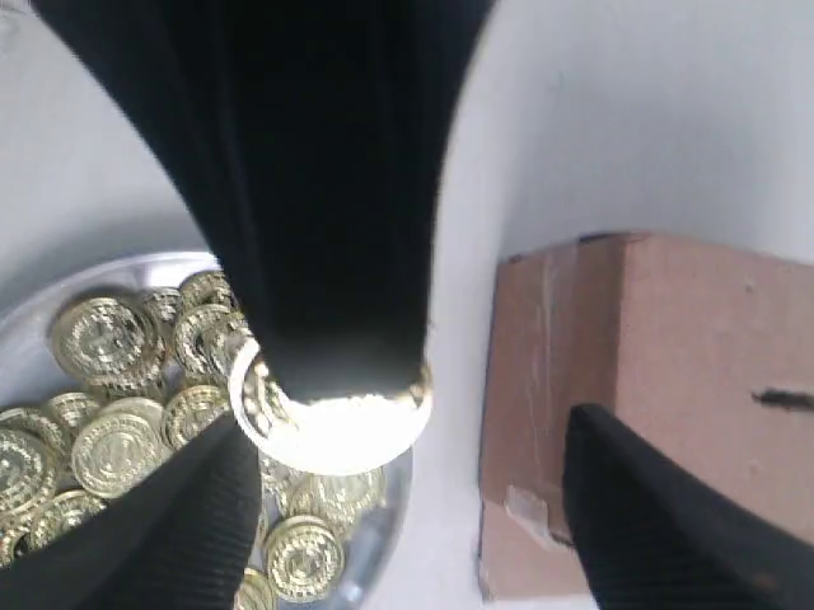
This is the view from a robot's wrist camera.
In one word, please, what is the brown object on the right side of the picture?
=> Box
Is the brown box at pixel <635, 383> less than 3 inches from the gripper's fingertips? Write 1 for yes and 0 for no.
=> 0
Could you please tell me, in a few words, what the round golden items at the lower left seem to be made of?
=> Shiny gold-coloured metal
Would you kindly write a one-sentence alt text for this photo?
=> A dark object hangs over a silvery dish of gold-coloured coins, with a brown box beside it on a white surface.
